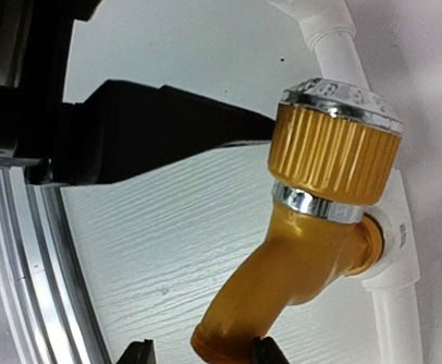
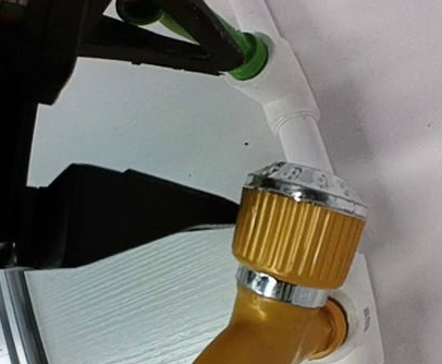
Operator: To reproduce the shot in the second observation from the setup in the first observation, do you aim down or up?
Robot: up
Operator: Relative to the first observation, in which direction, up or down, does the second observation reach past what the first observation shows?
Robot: up
